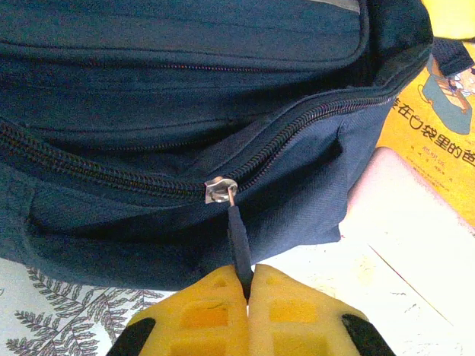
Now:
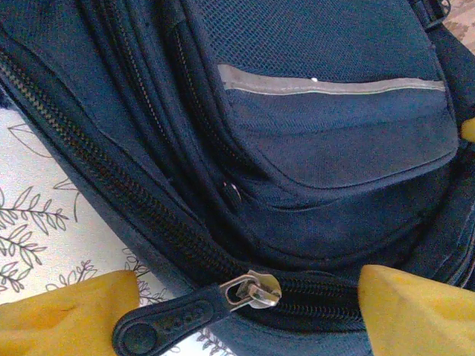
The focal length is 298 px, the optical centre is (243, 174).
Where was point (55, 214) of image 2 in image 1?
out of view
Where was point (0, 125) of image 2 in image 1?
out of view
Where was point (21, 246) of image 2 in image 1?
out of view
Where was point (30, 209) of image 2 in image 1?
out of view
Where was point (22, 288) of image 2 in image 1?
out of view
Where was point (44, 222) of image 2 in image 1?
out of view
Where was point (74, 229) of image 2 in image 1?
out of view
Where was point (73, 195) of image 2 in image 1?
out of view
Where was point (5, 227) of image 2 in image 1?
out of view
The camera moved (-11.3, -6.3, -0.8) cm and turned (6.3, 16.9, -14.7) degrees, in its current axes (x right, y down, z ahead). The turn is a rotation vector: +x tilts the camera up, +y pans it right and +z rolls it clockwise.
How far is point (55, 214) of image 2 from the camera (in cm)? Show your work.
Match in image 1: out of view, so can't triangulate
Depth by eye ≈ 10.6 cm
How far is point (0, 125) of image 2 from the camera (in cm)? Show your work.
Match in image 1: out of view, so can't triangulate
Depth by eye ≈ 10.1 cm
